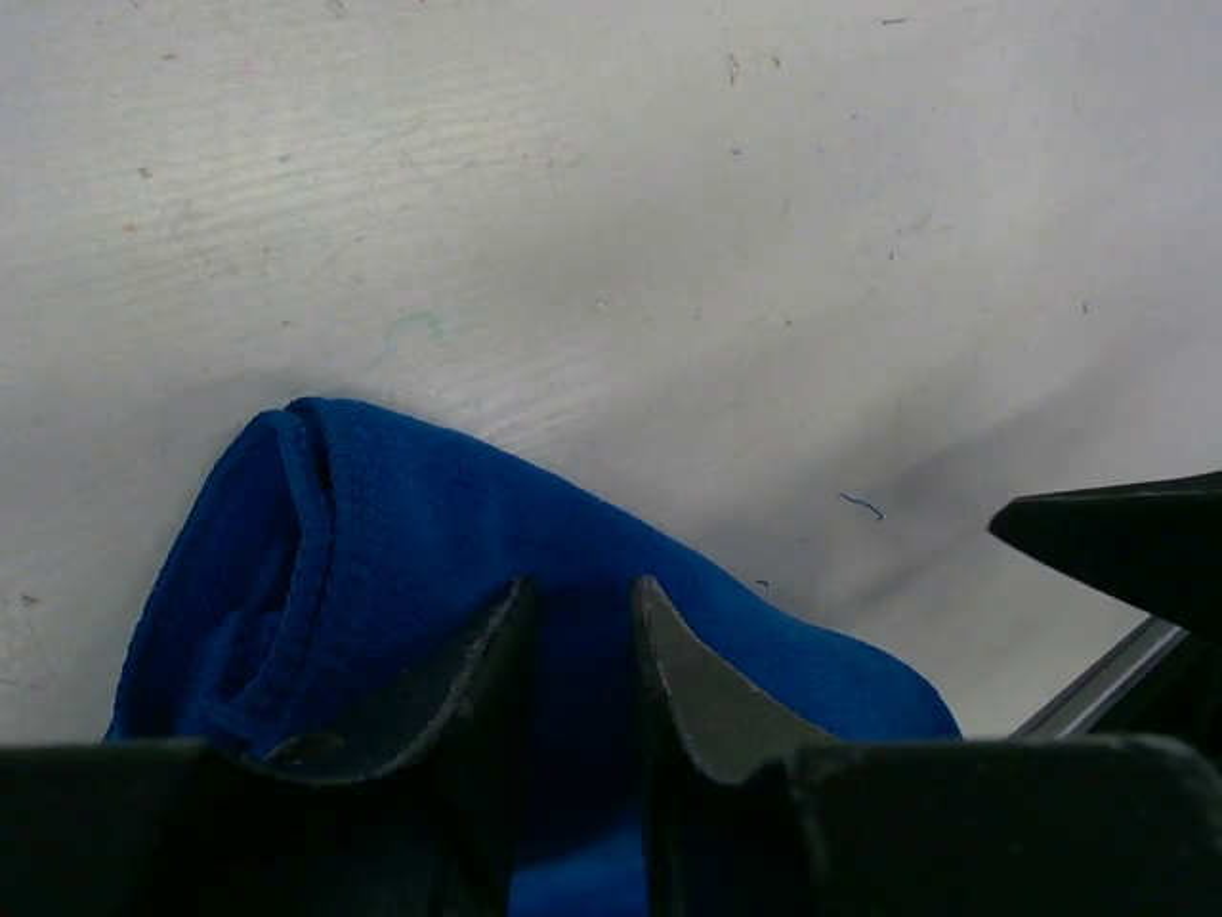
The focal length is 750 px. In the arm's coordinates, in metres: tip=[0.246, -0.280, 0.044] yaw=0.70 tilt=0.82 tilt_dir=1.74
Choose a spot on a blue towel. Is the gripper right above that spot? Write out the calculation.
Blue towel: pixel (354, 526)
Going straight down, the gripper lands at: (579, 585)
Error right in the picture ~ -0.043 m
Error up in the picture ~ 0.018 m
Picture right, in the arm's axes = (cos(yaw), sin(yaw)) = (cos(0.70), sin(0.70)) = (0.765, 0.644)
Picture up, in the arm's axes = (-sin(yaw), cos(yaw)) = (-0.644, 0.765)
Move = error right * picture right + error up * picture up = -0.043 * (0.765, 0.644) + 0.018 * (-0.644, 0.765) = (-0.044, -0.014) m
Target = tip + move = (0.246, -0.280) + (-0.044, -0.014) = (0.202, -0.294) m
Distance to move = sqrt((-0.044)**2 + (-0.014)**2) = 0.046 m
Lined up (within 0.02 m)? 0.046 >= 0.02, so no
